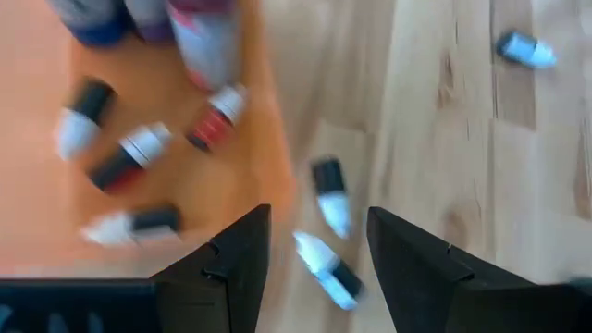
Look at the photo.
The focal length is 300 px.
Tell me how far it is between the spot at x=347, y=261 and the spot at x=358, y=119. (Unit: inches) 3.9 inches
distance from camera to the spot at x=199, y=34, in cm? 14.7 centimetres
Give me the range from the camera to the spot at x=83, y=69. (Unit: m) 0.190 metres
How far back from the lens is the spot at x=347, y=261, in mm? 190 millimetres
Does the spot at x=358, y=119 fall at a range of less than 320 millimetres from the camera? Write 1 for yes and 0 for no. 1
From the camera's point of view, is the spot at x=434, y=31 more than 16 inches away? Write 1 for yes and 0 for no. 0
